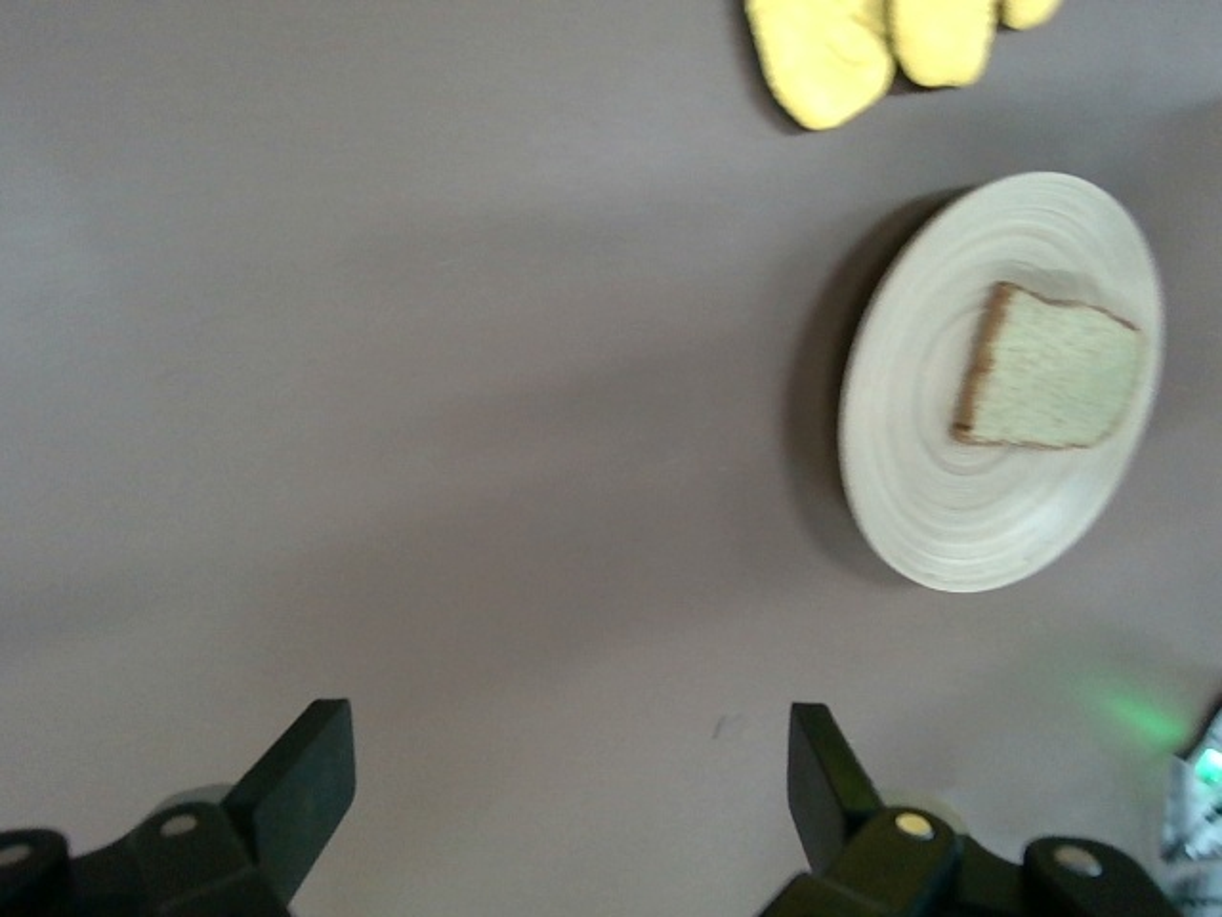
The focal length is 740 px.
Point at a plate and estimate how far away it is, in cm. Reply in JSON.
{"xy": [965, 516], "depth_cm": 57.2}
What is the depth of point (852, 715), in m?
0.608
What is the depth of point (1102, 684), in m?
0.745
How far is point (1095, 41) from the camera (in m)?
0.526
